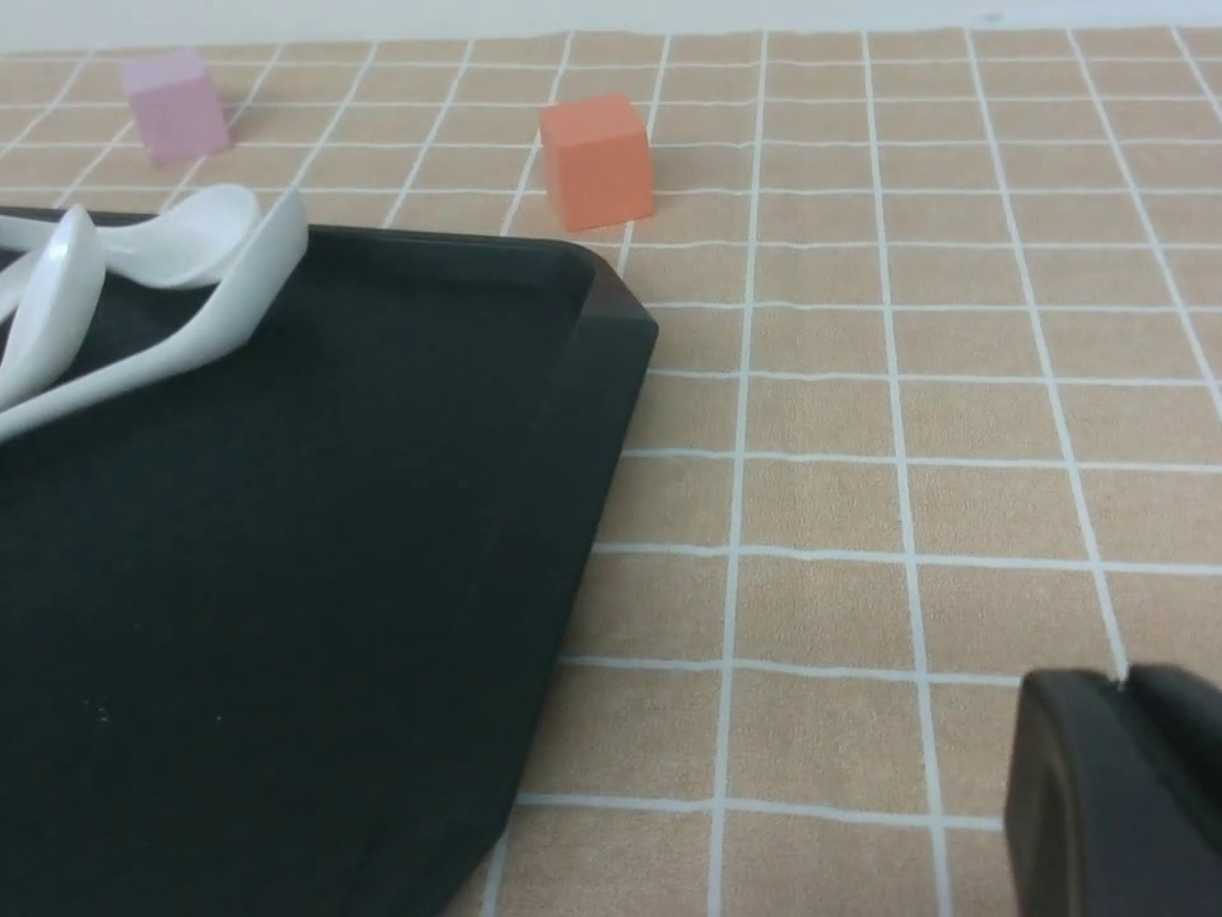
In the comparison between the spoons seen at 35,320 and the small pink cube seen at 176,105, the closer to the camera is the spoons.
From the image, the width of the small pink cube seen at 176,105 is estimated at 3.6 centimetres.
The breadth of the orange cube seen at 596,161 is about 4.1 centimetres.
In camera coordinates, the tray seen at 187,637 has a depth of 30.9 centimetres.
